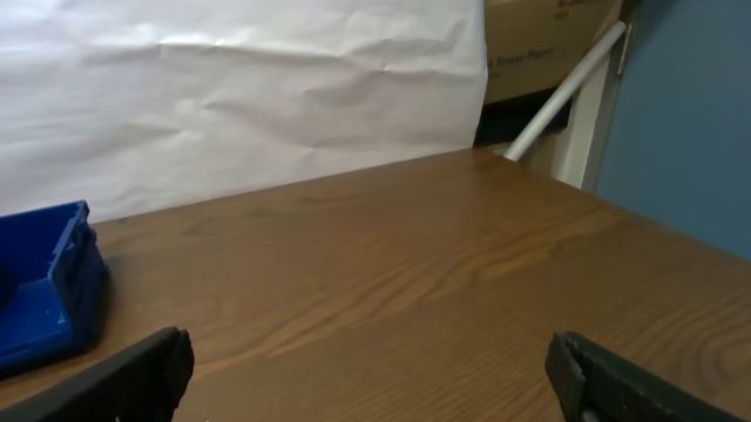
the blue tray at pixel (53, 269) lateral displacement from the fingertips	0.253 meters left.
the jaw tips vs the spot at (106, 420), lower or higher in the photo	Higher.
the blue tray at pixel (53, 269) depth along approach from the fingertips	0.164 meters.
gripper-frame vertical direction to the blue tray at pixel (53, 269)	Down.
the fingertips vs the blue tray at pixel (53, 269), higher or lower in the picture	Lower.
